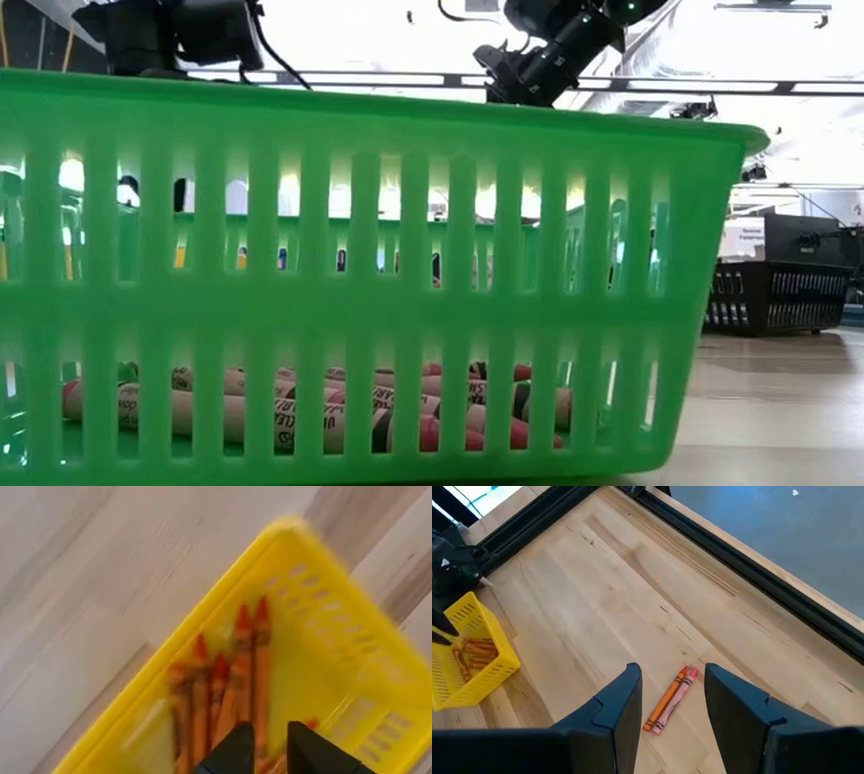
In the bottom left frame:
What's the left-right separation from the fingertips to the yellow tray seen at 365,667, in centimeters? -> 5.1 centimeters to the right
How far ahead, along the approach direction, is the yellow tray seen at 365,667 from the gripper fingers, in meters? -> 0.065 meters
